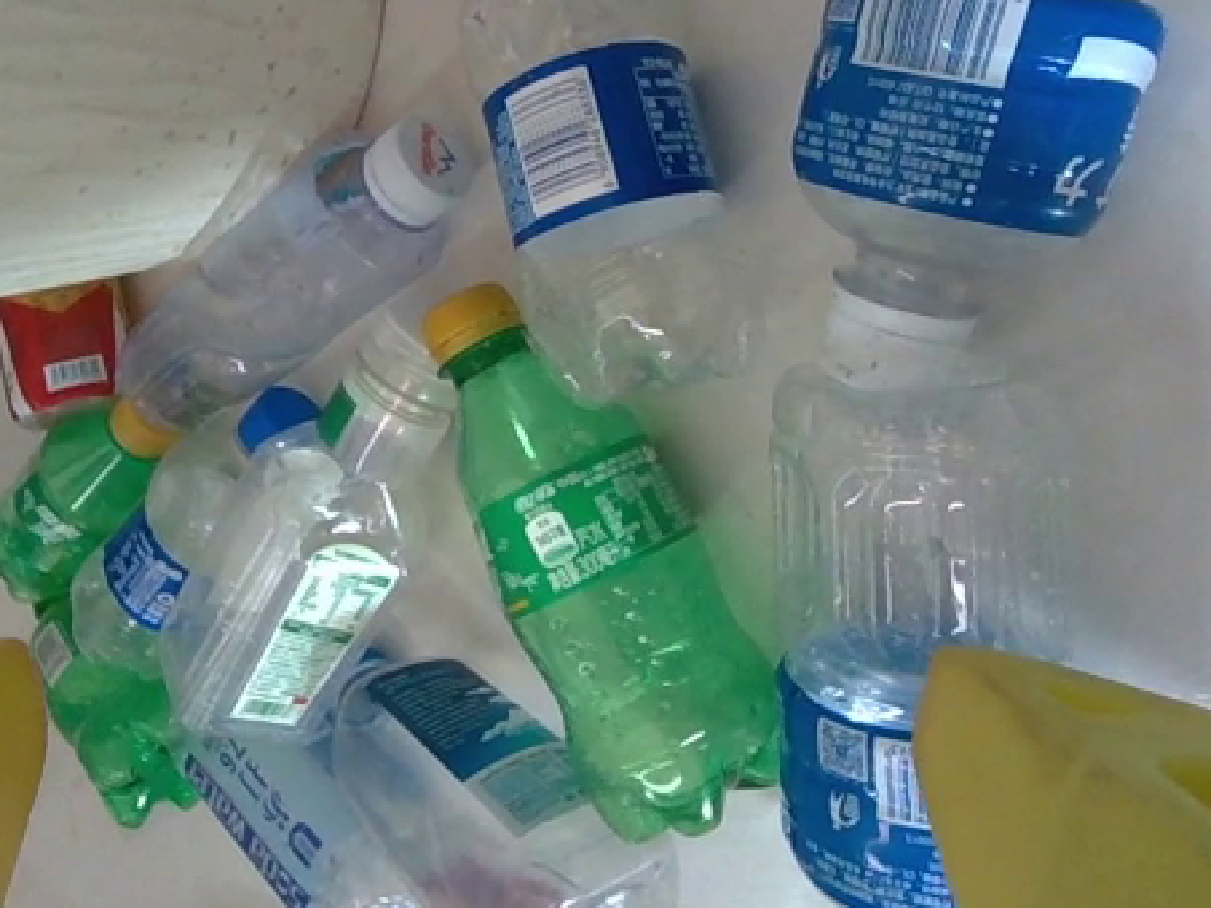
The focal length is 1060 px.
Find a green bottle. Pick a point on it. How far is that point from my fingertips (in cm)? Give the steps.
Where the fingertips would meet: at (481, 695), depth ≈ 9.4 cm
Green bottle: at (593, 574), depth ≈ 27.6 cm
Ahead = object depth - fingertip depth = 27.6 - 9.4 = 18.2 cm
Right of the fingertips ≈ 3.2 cm
Down from the fingertips ≈ 3.3 cm
Distance = √(ahead² + right² + down²) = √(18.2² + 3.2² + 3.3²) = 18.8 cm
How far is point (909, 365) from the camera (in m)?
0.224
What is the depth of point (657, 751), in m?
0.273
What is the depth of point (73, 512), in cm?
45.7
